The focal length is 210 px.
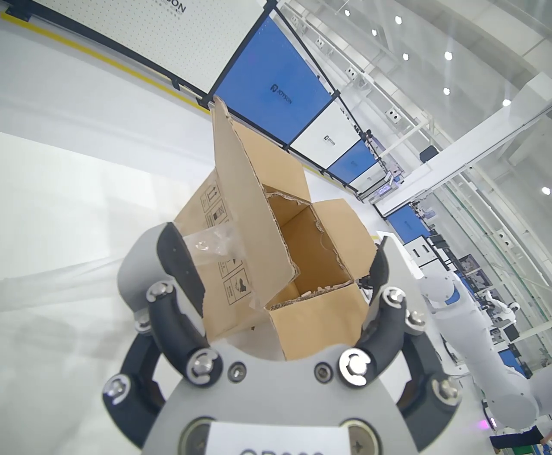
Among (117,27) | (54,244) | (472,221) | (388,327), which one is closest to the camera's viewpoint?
(388,327)

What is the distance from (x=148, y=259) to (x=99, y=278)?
0.923 ft

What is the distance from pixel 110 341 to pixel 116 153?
129.0 cm

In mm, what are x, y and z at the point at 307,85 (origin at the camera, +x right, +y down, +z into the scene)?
(328, -1708, 2411)

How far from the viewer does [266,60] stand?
2.028 metres

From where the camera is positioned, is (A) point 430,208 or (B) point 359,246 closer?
(B) point 359,246

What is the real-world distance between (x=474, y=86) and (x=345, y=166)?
3477mm

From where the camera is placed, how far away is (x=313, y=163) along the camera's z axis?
3.713 metres

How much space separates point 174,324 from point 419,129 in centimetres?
690.3

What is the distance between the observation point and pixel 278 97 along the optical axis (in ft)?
7.929

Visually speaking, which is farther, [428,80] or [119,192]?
[428,80]

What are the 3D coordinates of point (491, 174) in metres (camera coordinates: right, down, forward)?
(5.049, -1.276, 4.550)

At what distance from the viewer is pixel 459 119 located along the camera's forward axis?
458.7cm

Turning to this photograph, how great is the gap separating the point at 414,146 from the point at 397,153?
42.7 centimetres

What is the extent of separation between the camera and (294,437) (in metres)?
0.044

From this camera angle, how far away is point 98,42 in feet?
5.020

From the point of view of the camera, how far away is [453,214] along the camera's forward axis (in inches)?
215.59

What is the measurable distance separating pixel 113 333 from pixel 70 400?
3.02 inches

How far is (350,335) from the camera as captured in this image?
328 mm

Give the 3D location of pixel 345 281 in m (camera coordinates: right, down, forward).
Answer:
(0.147, 0.120, 0.458)

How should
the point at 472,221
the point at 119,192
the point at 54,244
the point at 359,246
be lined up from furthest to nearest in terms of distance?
the point at 472,221 > the point at 359,246 > the point at 119,192 > the point at 54,244

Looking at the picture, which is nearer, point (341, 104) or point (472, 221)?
point (341, 104)

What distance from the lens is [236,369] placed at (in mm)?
63
